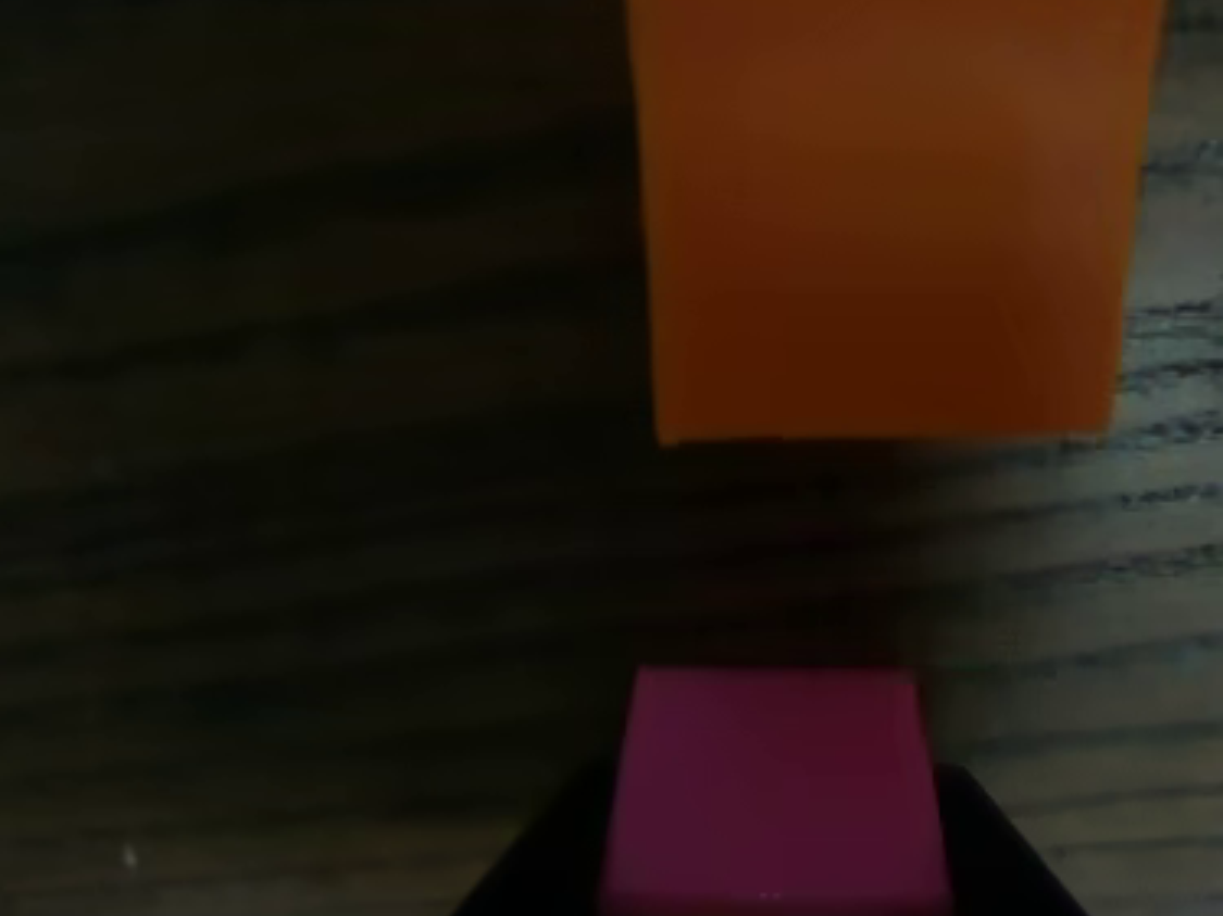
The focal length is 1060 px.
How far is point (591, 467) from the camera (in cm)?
8.8
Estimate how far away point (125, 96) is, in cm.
7.6
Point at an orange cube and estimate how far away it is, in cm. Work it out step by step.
Location: (895, 83)
Opposite edges: (644, 192), (1136, 183)
Span in the image = sqrt((1136 - 644)^2 + (192 - 183)^2) = 492 px
Real span: about 2.5 cm
Depth = focal length * real span / span in the image = 1060 * 2.5 / 492 = 5.4 cm
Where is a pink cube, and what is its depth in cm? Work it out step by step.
Location: (771, 875)
Opposite edges: (608, 845), (940, 845)
Span in the image = 940 - 608 = 332 px
Real span: about 2.5 cm
Depth = focal length * real span / span in the image = 1060 * 2.5 / 332 = 8.0 cm
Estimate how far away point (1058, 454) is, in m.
0.088
